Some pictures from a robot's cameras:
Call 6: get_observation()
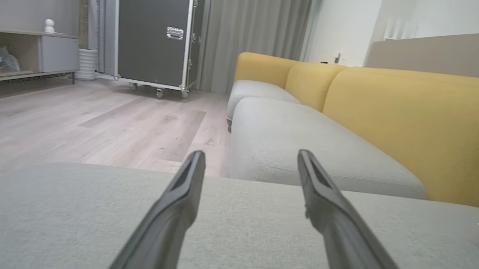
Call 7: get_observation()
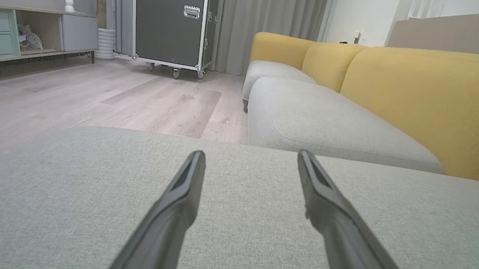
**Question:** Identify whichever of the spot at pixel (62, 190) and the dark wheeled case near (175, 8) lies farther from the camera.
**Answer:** The dark wheeled case near (175, 8).

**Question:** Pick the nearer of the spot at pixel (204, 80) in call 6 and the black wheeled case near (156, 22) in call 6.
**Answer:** The black wheeled case near (156, 22) in call 6.

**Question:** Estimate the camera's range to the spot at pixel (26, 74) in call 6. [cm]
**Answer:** ~195 centimetres.

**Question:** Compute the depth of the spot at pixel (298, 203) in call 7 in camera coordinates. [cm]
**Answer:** ~30 centimetres.

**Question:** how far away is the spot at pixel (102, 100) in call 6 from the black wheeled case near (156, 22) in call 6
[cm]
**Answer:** ~92 centimetres.

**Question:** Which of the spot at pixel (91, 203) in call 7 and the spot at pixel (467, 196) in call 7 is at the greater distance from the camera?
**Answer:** The spot at pixel (467, 196) in call 7.

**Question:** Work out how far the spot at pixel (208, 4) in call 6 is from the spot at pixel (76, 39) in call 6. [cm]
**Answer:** ~176 centimetres.

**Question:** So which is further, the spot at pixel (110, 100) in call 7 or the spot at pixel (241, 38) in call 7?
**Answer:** The spot at pixel (241, 38) in call 7.

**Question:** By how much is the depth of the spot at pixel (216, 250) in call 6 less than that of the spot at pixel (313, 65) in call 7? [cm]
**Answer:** 206 centimetres.

